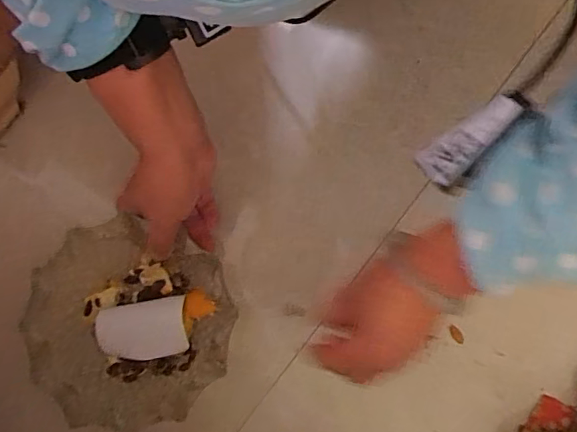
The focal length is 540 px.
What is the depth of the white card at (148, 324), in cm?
46.0
